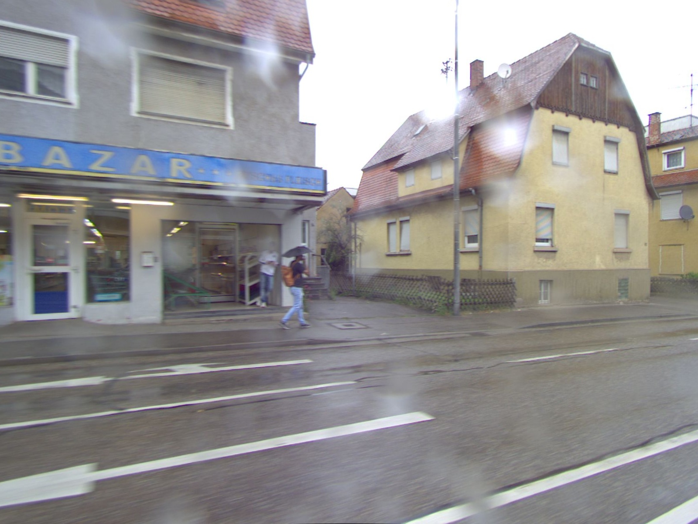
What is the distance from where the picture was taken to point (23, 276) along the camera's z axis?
8937mm

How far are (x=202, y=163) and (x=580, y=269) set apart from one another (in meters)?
15.1

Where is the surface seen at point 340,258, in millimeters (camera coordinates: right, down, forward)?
(-439, -152, 22445)

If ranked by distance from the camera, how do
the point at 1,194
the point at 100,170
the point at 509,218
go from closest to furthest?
1. the point at 100,170
2. the point at 1,194
3. the point at 509,218

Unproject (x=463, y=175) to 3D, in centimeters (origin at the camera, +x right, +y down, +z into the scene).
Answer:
(468, -338, 1756)

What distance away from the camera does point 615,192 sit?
18556 millimetres

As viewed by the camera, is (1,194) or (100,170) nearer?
(100,170)

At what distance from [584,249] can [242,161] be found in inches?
574

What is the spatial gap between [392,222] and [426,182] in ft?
11.1

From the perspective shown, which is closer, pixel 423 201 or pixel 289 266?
pixel 289 266

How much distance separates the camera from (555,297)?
1673 centimetres

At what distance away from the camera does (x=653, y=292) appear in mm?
23191

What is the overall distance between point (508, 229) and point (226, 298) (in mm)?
10075

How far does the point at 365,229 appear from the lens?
2446 centimetres

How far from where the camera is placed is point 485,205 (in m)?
16.4

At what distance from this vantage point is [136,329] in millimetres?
8968

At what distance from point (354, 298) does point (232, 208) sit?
6274 mm

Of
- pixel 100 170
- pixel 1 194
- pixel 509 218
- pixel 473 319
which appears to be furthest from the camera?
pixel 509 218

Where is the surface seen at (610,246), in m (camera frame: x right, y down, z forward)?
(11.19, -0.63, 18.37)

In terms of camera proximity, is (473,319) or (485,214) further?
(485,214)

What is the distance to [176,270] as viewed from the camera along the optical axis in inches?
446

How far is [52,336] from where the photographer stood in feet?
28.6

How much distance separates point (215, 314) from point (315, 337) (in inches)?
114
